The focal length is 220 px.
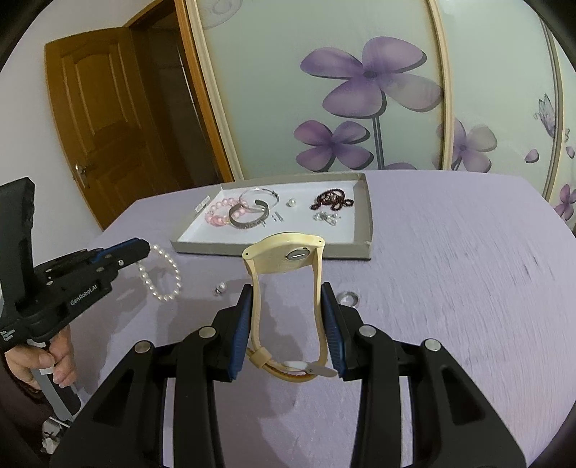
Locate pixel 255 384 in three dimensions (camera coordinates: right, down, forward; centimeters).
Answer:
(-2.8, 13.0, 15.9)

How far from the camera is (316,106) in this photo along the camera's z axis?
2.143 ft

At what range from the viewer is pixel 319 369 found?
103mm

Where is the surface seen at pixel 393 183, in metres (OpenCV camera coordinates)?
(0.199, -0.095, 0.376)

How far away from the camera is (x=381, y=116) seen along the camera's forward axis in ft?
2.045

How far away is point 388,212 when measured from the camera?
30.9 cm

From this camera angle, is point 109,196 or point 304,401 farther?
point 109,196

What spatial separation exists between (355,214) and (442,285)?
168 mm

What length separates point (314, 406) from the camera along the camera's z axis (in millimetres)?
135

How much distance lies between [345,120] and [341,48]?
0.260 m

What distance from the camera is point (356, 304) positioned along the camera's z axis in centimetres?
20.2

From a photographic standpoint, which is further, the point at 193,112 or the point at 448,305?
the point at 193,112

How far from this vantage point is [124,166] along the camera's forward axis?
119.1cm

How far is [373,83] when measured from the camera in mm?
556

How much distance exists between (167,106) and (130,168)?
78.5 centimetres

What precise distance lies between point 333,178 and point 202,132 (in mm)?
2392

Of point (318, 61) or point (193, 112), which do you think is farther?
point (193, 112)

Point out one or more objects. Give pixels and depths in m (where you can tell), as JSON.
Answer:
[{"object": "pearl bracelet", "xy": [163, 275]}, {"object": "cloth", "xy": [450, 288], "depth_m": 0.186}, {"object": "cream watch", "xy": [284, 257], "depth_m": 0.125}]
